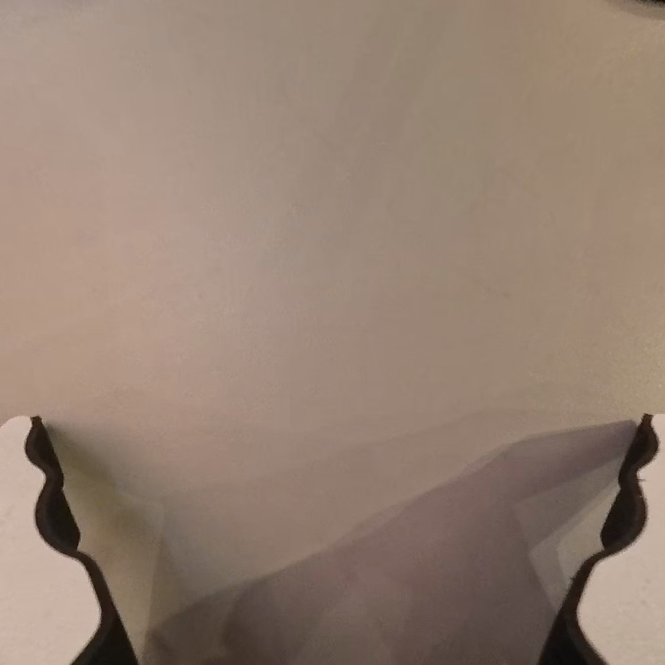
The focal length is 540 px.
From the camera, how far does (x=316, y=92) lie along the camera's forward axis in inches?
6.08

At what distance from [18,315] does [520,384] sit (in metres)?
0.128

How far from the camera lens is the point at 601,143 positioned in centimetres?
14.9

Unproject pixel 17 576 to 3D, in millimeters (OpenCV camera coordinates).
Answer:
(-45, 35, 71)

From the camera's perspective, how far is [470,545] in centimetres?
12.2

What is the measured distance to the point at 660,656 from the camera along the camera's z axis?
5.8 centimetres

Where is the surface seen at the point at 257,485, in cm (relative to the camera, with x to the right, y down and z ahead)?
(-1.8, 3.9, 12.7)

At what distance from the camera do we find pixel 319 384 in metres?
0.134

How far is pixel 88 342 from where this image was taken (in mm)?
138

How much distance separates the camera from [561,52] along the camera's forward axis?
156 millimetres

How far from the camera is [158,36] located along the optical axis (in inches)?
6.28

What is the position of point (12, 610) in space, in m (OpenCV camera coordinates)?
(-0.043, 0.038, 0.066)

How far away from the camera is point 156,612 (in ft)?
0.390
